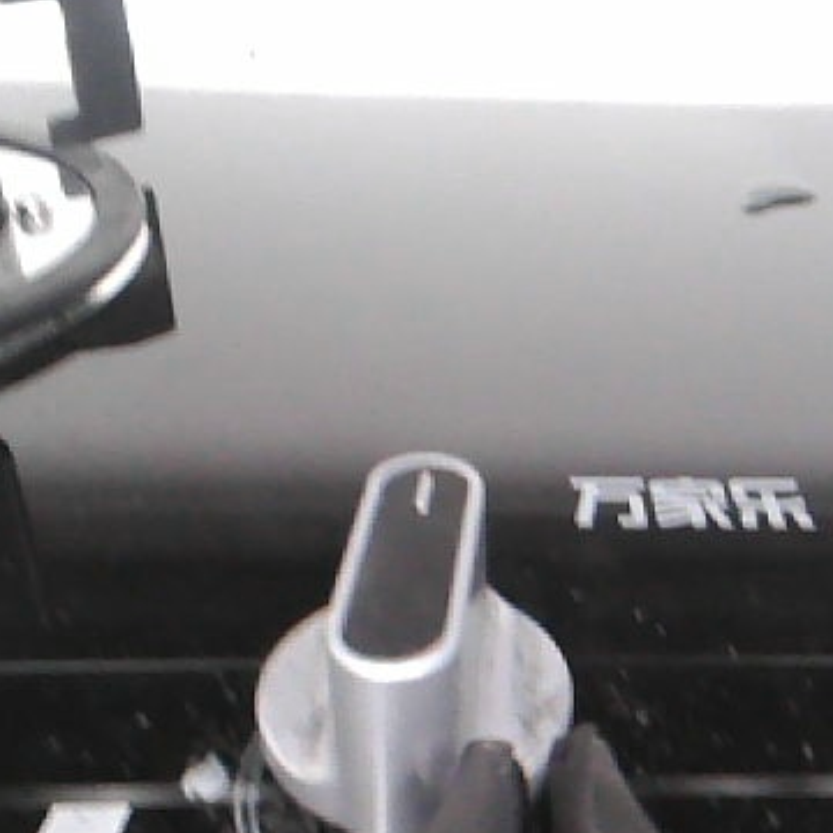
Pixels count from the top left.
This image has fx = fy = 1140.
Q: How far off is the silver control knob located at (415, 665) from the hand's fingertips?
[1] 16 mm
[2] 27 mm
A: [2] 27 mm
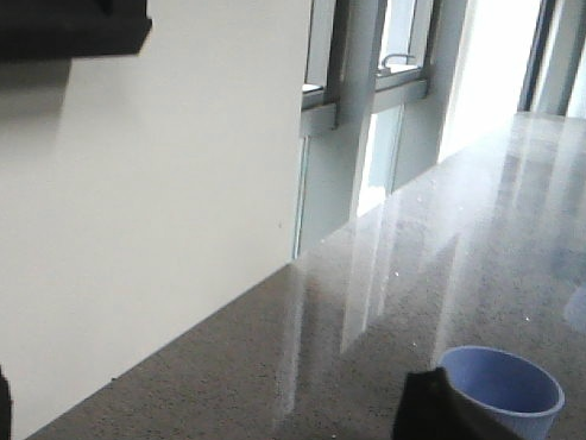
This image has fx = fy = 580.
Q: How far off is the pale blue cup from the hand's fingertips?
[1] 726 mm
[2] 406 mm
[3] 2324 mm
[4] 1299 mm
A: [2] 406 mm
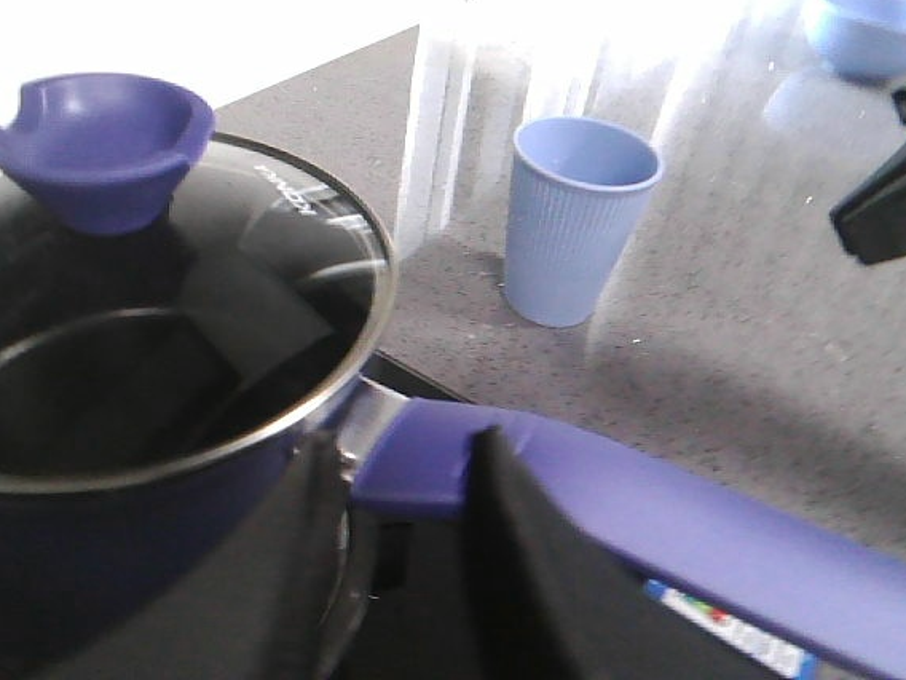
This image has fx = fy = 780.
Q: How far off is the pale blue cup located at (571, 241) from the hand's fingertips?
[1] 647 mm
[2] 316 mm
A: [2] 316 mm
